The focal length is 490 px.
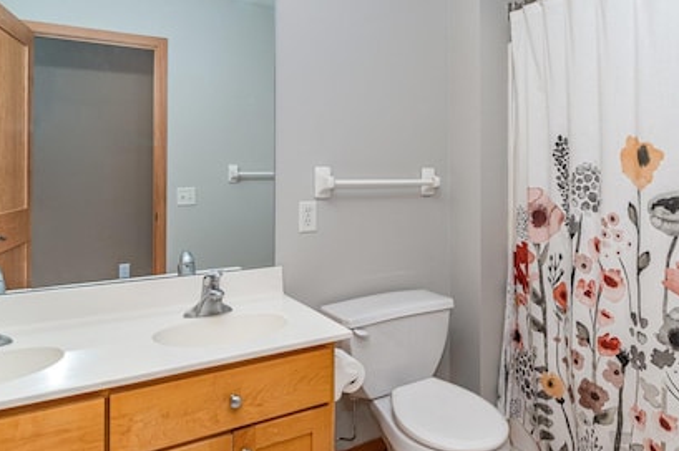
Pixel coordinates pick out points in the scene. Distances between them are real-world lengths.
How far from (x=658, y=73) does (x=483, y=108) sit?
693 mm

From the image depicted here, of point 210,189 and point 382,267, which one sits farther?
point 382,267

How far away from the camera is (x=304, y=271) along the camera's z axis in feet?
6.41

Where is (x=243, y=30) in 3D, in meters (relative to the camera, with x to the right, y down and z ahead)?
(-0.35, -0.71, 1.76)

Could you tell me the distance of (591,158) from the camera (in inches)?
68.8

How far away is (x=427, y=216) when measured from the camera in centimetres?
222

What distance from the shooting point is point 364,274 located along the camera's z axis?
6.85 ft

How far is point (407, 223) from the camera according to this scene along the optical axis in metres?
2.17

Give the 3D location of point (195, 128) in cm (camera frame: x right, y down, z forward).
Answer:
(-50, -35, 174)

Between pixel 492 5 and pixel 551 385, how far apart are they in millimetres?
1606

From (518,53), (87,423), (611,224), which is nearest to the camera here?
(87,423)

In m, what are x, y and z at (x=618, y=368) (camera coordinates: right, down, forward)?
(0.97, 0.49, 1.72)

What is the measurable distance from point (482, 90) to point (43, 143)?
165cm

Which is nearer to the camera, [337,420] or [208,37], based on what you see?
[208,37]

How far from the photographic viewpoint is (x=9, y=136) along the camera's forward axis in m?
1.49

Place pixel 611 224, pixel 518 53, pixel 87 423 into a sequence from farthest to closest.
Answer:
1. pixel 518 53
2. pixel 611 224
3. pixel 87 423

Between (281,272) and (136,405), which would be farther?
(281,272)

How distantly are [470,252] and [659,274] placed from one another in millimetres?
760

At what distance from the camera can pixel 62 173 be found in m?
1.58

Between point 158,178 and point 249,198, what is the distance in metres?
0.32

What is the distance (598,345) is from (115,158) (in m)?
1.80

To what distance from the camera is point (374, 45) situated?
2.01 meters

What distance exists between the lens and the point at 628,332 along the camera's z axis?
5.51 ft
